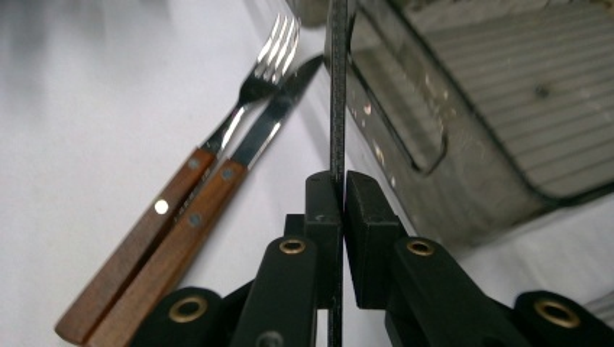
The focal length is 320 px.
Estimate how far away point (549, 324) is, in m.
0.051
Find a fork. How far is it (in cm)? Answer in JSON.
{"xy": [100, 294], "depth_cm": 12.8}
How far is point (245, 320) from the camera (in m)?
0.049
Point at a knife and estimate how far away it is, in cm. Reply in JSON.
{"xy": [161, 273], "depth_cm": 13.1}
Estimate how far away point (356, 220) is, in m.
0.080
